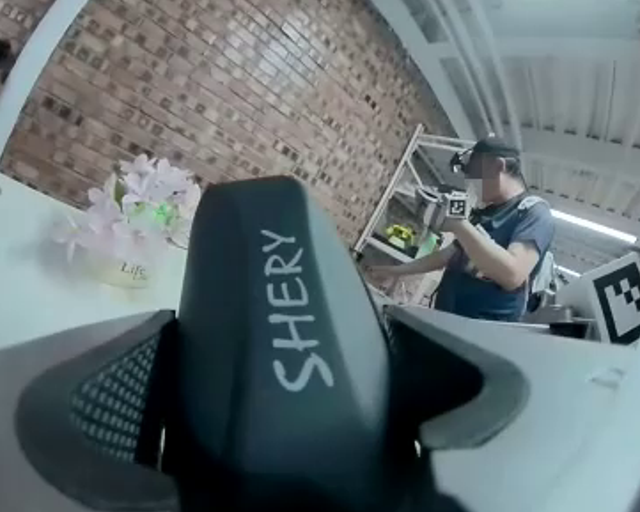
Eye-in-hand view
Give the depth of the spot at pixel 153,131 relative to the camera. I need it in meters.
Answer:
around 0.897 m
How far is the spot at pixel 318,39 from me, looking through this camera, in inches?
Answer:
around 44.2 in
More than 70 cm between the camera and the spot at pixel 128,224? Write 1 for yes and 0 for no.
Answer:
0
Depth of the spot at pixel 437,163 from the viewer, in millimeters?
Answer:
around 2140 mm
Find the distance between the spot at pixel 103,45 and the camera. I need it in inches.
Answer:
around 23.6 in
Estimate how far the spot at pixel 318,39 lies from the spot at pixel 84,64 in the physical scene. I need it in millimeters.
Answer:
around 1157 mm
